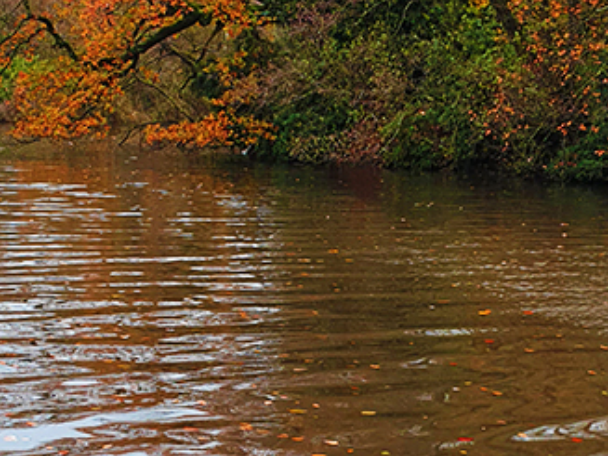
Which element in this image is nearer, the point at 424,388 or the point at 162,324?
the point at 424,388

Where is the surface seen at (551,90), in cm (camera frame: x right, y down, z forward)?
(492, -274, 2271)

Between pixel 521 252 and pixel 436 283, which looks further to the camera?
pixel 521 252

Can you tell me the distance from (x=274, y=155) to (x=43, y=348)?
22210mm

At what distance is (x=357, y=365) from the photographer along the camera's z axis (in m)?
7.24

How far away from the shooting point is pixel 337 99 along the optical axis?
25860mm

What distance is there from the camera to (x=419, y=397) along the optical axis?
6.53 meters

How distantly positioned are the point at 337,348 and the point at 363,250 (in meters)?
5.04

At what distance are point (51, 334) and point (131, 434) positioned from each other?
245cm

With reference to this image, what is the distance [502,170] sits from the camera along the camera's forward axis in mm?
24628

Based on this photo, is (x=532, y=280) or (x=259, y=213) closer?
(x=532, y=280)

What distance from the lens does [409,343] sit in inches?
312

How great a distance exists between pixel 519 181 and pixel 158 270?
13536mm

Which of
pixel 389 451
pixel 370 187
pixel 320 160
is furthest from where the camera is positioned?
pixel 320 160

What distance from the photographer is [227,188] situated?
21.3 metres

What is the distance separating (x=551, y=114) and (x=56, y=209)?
10650mm

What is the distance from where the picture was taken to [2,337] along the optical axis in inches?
310

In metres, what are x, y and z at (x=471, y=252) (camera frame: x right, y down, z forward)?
(1.86, 0.27, 12.74)

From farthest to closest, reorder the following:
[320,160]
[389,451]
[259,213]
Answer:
1. [320,160]
2. [259,213]
3. [389,451]

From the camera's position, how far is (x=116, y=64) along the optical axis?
2545cm

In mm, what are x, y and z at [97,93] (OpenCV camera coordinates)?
(-4502, -2923, 25009)

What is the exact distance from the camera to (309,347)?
7.75 metres

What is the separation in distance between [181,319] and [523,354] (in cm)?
262
